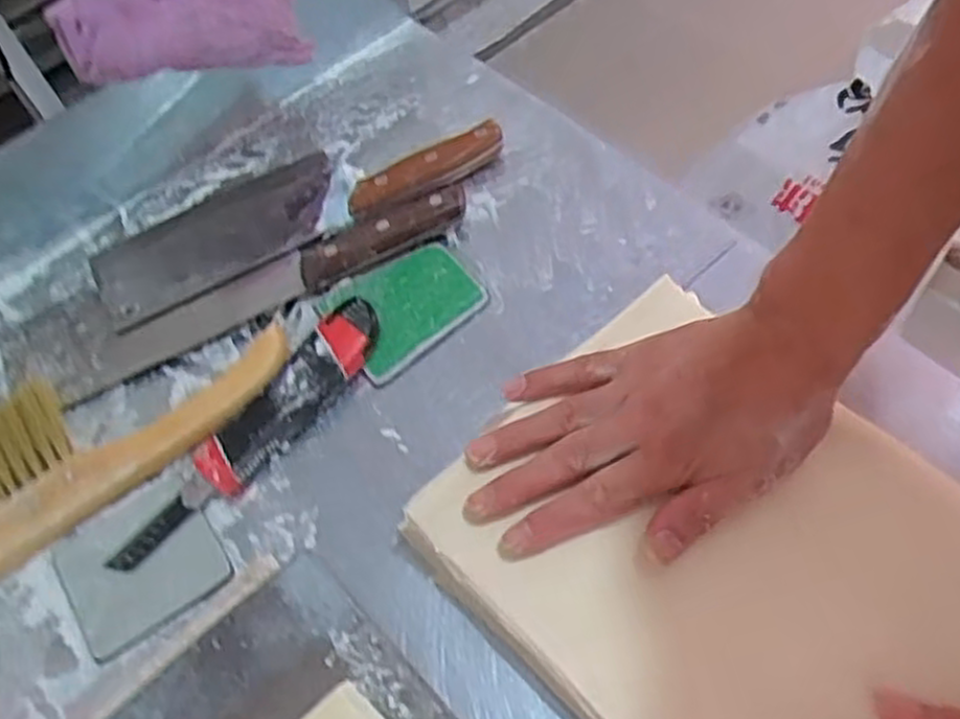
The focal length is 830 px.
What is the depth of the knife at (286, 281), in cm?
55.1
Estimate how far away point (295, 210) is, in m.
0.581
